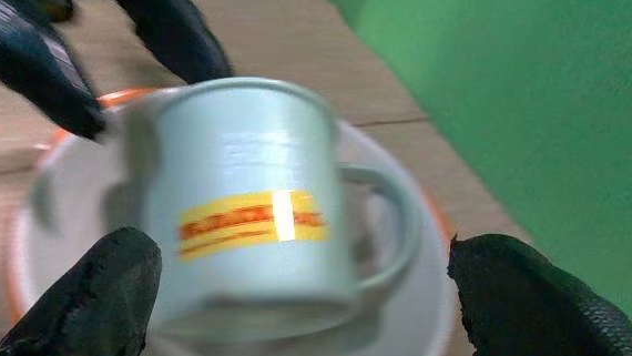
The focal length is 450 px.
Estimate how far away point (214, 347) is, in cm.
19.1
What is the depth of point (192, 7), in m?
0.19
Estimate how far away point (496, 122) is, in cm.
31.0
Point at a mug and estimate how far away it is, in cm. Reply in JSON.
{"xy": [244, 211], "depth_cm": 14.7}
